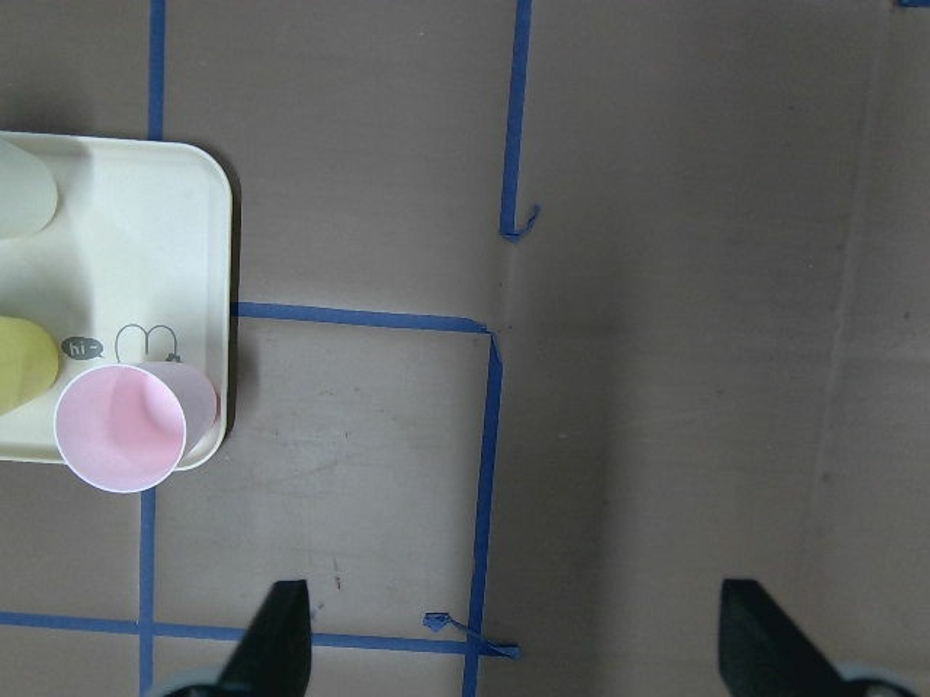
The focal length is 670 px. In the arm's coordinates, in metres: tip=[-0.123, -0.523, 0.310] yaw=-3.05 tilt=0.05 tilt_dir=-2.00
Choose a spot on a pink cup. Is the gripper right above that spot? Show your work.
Pink cup: pixel (124, 426)
Where the gripper would land: (479, 400)
Error right in the picture ≈ -0.235 m
Error up in the picture ≈ -0.008 m
Picture right, in the arm's axes = (cos(yaw), sin(yaw)) = (cos(-3.05), sin(-3.05)) = (-0.996, -0.091)
Picture up, in the arm's axes = (-sin(yaw), cos(yaw)) = (0.091, -0.996)
Move = error right · picture right + error up · picture up = -0.235 · (-0.996, -0.091) + (-0.008) · (0.091, -0.996) = (0.233, 0.029) m
New position = tip + move = (-0.123, -0.523) + (0.233, 0.029) = (0.110, -0.494) m
Length of the move = √(0.233² + 0.029²) = 0.235 m
Lined up (within 0.02 m)? 0.235 ≥ 0.02, so no
